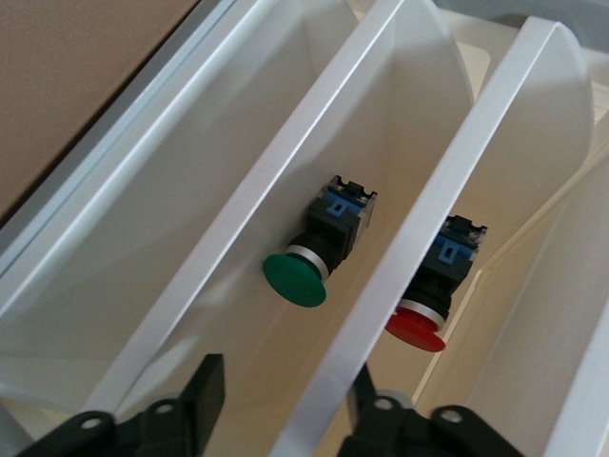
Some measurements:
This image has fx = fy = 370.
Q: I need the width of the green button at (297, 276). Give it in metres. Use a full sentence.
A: Edge to edge, the green button at (297, 276) spans 0.038m.
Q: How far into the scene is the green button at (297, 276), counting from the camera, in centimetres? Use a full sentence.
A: In this image, the depth of the green button at (297, 276) is roughly 19.5cm.
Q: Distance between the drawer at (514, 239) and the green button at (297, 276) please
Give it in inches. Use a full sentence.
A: Going straight from the drawer at (514, 239) to the green button at (297, 276) covers 8.3in.
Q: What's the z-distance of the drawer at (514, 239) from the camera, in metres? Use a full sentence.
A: In camera coordinates, the drawer at (514, 239) has a depth of 0.307m.
